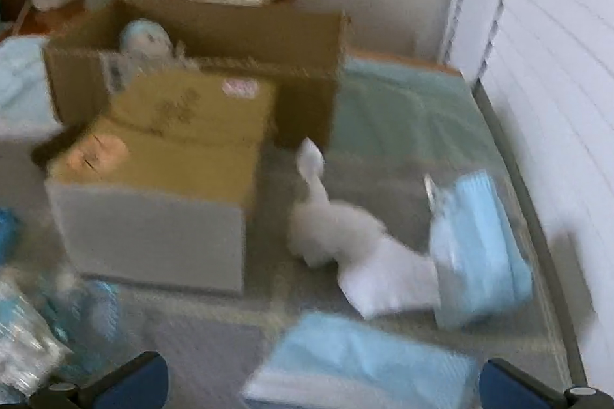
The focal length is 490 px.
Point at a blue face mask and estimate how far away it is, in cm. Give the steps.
Location: (481, 269)
Endpoints: (430, 254), (516, 244)
Span in pixels = √((516 − 430)² + (254 − 244)²) = 87 px
Physical span ≈ 4.4 cm
Distance = focal length × physical span ÷ span in pixels = 490 × 4.4 ÷ 87 = 24.8 cm
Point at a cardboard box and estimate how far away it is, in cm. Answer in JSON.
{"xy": [285, 45], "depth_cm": 40.5}
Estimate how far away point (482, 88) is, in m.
0.52
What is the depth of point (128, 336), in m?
0.21
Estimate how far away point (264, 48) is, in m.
0.41
